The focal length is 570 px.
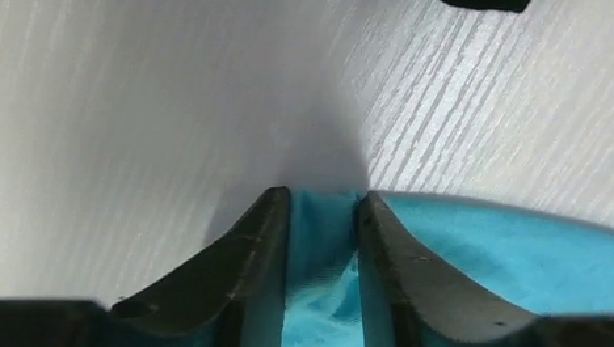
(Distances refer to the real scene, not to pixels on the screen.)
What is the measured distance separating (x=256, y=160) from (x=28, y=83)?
57 millimetres

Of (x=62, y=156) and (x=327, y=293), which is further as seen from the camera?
(x=327, y=293)

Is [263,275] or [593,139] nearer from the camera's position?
[263,275]

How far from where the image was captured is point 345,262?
160mm

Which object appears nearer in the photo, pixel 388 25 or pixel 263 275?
pixel 263 275

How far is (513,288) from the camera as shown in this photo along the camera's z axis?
6.93 inches

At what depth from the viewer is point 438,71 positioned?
0.446 feet

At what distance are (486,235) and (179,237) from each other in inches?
3.42

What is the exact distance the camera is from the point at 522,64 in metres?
0.136

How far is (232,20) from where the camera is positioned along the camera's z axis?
0.126 metres

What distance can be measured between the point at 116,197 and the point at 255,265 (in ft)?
0.223

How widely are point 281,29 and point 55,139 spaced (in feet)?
0.204

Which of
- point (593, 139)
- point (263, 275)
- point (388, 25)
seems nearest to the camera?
point (263, 275)

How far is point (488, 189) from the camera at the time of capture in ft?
0.510

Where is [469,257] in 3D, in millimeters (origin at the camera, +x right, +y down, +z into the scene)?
(48, 24, 167)

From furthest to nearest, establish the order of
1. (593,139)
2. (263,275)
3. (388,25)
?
(593,139)
(388,25)
(263,275)

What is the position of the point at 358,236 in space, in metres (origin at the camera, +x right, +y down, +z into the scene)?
(0.014, 0.016, 0.151)

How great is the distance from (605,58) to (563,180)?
0.118ft

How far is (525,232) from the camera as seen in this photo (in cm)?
16.4

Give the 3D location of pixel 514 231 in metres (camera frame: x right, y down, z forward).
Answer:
(0.060, 0.016, 0.163)

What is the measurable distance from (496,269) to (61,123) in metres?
0.128

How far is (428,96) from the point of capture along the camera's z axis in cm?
13.9

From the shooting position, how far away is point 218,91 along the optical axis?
0.444 ft
